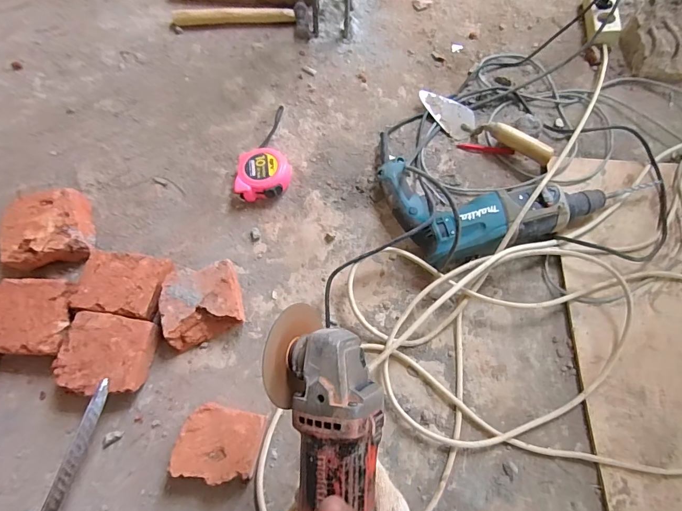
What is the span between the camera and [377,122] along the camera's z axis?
770mm

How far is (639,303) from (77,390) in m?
0.839

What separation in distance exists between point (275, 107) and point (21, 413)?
1.983 feet

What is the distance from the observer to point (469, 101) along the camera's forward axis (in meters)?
0.775

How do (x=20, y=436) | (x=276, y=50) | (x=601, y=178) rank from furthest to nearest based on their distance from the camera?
(x=276, y=50)
(x=601, y=178)
(x=20, y=436)

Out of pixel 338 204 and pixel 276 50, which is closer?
pixel 338 204

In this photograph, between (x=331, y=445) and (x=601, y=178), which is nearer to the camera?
(x=331, y=445)

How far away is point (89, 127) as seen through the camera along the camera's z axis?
760 mm

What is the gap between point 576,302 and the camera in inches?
24.37

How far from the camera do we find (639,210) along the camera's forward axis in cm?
66.9

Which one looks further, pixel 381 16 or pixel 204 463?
pixel 381 16

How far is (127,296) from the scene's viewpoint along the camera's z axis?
2.014 ft

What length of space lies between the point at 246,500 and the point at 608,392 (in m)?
0.547

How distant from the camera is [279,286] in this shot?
2.201ft

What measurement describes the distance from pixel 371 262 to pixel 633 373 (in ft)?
1.481

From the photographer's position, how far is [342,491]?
31.3cm

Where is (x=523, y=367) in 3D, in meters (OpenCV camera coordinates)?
(0.292, 0.178, 0.605)

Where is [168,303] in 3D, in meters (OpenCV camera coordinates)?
(-0.239, 0.070, 0.608)

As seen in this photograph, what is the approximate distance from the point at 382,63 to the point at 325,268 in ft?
1.448

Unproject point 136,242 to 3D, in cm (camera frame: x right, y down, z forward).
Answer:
(-31.8, -1.9, 69.3)

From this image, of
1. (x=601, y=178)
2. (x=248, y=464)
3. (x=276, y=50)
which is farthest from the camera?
(x=276, y=50)

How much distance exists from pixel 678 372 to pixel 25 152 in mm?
1113

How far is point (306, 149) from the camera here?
75.4 cm
